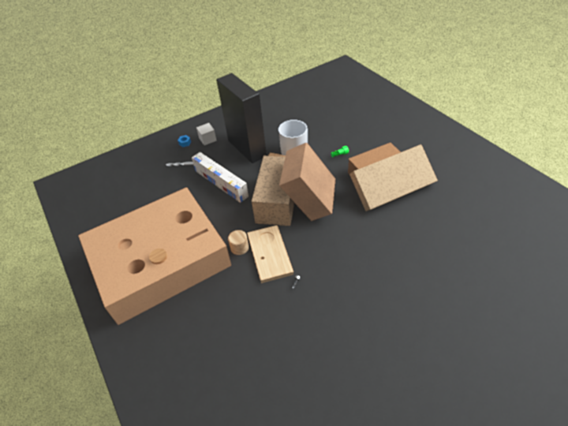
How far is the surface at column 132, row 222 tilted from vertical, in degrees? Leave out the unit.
90
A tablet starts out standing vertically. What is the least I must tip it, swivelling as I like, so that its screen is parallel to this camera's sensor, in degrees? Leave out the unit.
48
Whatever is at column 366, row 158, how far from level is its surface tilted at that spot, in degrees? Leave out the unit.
0
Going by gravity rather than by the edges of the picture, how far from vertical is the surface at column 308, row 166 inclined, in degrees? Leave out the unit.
32
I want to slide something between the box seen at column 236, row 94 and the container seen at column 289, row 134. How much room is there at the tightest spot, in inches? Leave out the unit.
1.3
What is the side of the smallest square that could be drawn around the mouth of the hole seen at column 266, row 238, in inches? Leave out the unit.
1.2
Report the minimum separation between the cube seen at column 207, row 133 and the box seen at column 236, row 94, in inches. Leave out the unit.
1.2
